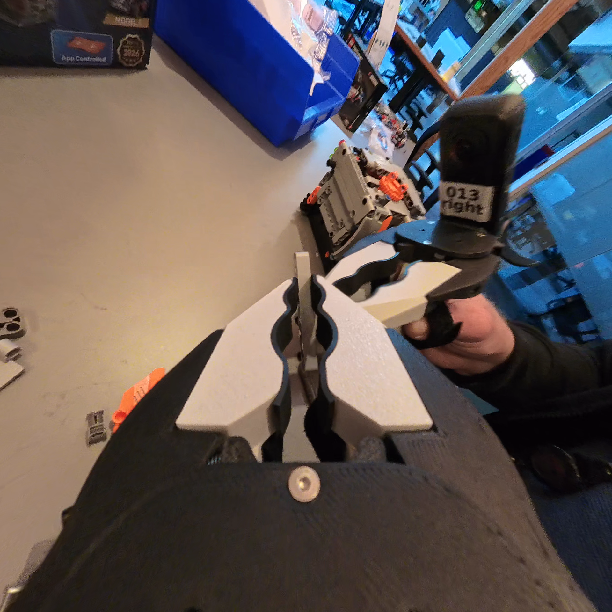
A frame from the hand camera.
Please tell me the depth of the surface at (553, 18) as seen from the camera. Round it. Approx. 241 cm
Distance to the surface at (511, 317) exceeds distance to the surface at (604, 365) by how much? Round it. Approx. 306 cm
Give the depth of the surface at (606, 599) relative to the camera. Round it. Approx. 15 cm
From where this photo was taken, how far away is the surface at (71, 110)? Round it. Approx. 22 cm
Give me the depth of the surface at (492, 158). Round it. Approx. 16 cm
What's the distance to the surface at (36, 242) from the camera position? Round it. Approx. 17 cm
